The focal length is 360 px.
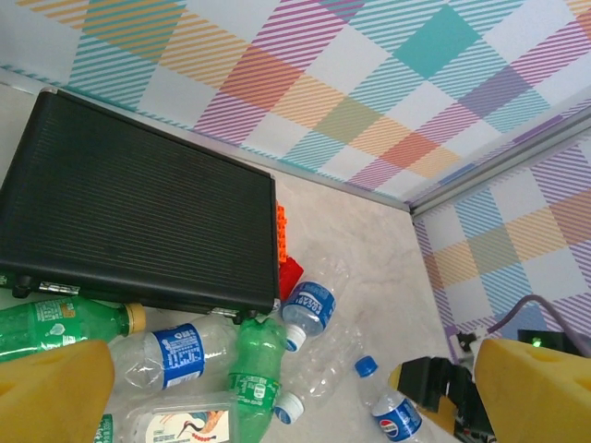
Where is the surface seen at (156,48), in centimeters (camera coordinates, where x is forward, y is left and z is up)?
(44.5, 16.6, 21.6)

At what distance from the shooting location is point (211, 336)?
0.379 metres

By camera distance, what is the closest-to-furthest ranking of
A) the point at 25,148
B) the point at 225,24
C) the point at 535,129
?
the point at 25,148 < the point at 225,24 < the point at 535,129

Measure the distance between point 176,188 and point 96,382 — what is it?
353mm

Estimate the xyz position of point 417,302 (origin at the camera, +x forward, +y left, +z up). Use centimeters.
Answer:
(73.7, -26.0, -16.2)

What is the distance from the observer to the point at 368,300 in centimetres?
64.6

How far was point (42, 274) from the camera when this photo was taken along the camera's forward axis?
12.10 inches

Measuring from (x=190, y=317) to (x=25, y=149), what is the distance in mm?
242

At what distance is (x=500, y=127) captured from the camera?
69.0 centimetres

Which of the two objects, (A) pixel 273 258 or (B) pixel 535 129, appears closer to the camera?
(A) pixel 273 258

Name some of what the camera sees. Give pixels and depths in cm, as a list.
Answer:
- black case [129,213]: 37.3 cm

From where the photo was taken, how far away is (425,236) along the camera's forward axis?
917 mm

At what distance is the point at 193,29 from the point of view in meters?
0.430

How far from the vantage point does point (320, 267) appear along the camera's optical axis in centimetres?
54.8

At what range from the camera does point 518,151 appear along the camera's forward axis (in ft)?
2.436

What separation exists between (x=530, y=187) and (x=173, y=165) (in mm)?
710

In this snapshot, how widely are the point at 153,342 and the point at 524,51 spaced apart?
2.066ft

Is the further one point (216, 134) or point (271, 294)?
point (216, 134)
